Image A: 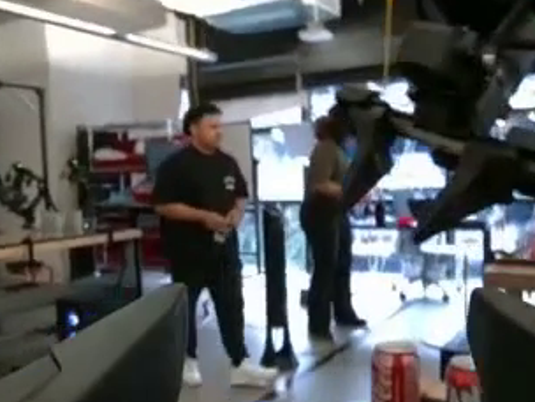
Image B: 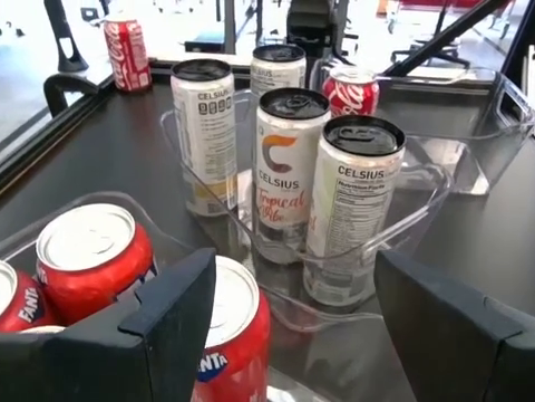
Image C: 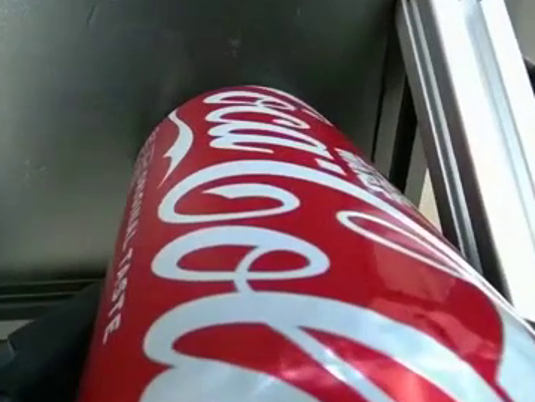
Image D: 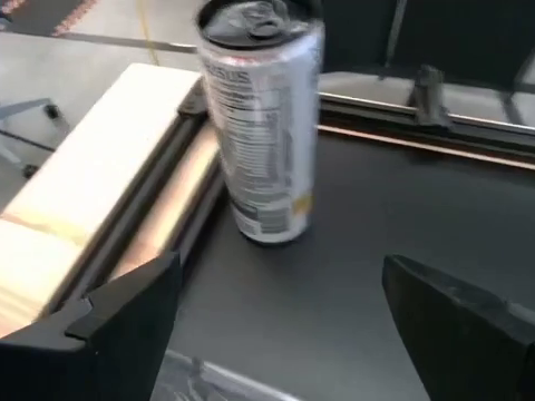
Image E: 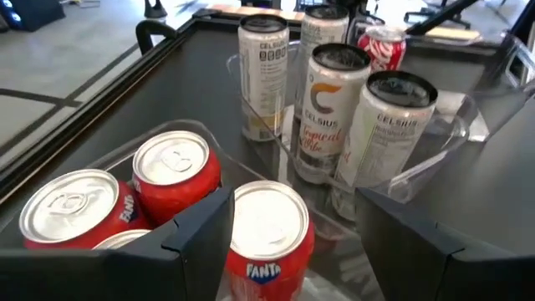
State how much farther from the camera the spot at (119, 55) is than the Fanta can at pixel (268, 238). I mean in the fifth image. Around 241 centimeters deeper.
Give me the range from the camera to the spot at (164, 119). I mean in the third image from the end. About 12 centimeters from the camera.
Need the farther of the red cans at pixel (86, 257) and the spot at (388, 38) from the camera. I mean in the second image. The spot at (388, 38) lies farther out.
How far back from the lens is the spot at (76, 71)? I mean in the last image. Approximately 233 centimeters.
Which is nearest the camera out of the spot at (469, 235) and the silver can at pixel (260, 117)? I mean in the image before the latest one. That would be the silver can at pixel (260, 117).
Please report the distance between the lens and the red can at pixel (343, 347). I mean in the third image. 5 centimeters from the camera.
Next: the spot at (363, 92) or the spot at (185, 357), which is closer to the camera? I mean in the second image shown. The spot at (185, 357) is in front.
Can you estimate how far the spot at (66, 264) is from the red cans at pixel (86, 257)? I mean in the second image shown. 1 centimeter or so.
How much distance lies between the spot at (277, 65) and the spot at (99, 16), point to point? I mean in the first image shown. My estimate is 174 centimeters.
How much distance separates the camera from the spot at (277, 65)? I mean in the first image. Close to 571 centimeters.
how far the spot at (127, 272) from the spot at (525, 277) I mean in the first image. Around 295 centimeters.
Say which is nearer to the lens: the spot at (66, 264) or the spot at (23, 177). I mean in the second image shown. The spot at (66, 264) is nearer the lens.
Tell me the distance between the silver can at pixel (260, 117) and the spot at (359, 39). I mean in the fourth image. approx 160 centimeters
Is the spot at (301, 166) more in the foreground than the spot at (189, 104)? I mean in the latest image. yep
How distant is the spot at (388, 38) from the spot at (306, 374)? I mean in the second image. Roughly 387 centimeters in a straight line.
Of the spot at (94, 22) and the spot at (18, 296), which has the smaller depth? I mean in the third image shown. The spot at (94, 22) is closer to the camera.
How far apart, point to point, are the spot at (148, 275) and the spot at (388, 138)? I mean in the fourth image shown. That's roughly 28 centimeters.
